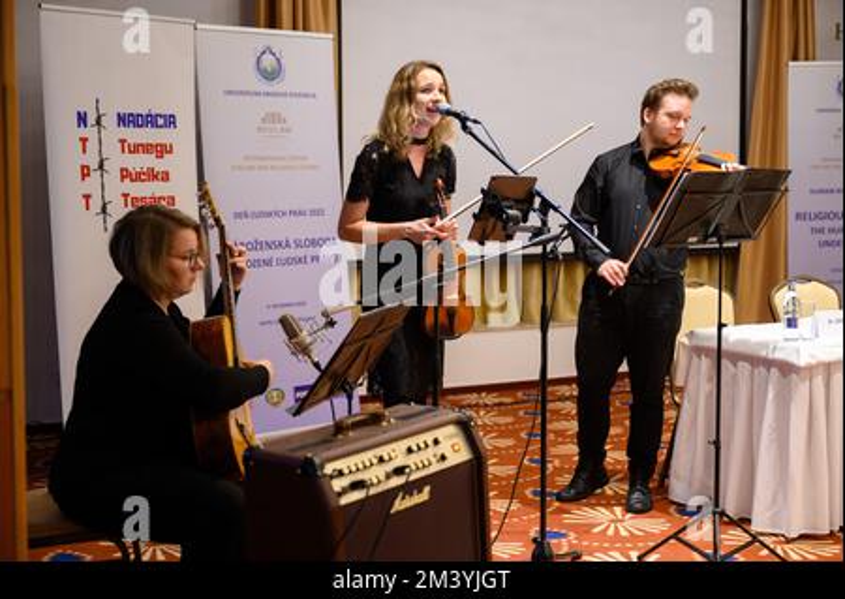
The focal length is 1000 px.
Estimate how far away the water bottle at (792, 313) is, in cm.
350.0
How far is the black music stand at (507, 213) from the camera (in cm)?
286.7
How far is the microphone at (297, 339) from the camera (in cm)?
251.0
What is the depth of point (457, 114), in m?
2.853
